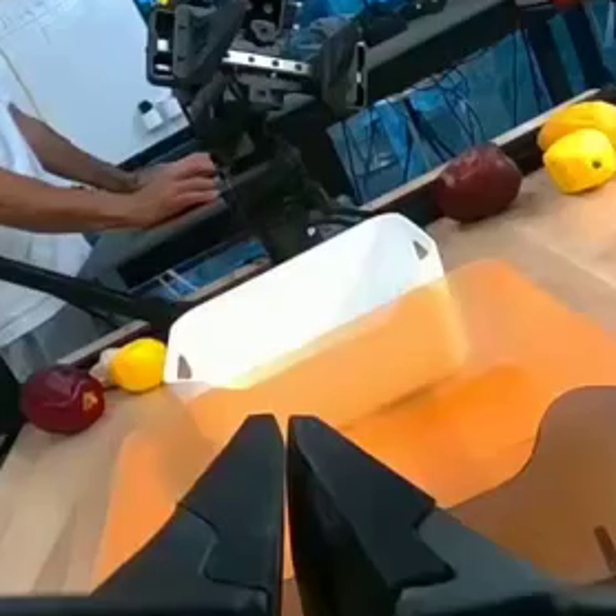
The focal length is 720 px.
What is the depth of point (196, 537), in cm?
6.8
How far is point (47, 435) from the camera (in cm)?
74.3
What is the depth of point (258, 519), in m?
0.071
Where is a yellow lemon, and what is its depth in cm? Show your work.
Pixel: (579, 162)
Opposite edges: (568, 135), (594, 186)
Size in pixels = sqrt((594 - 568)^2 + (186 - 135)^2) = 57 px
True size ≈ 5.2 cm
Depth = focal length * true size / size in pixels = 720 * 5.2 / 57 = 65.7 cm
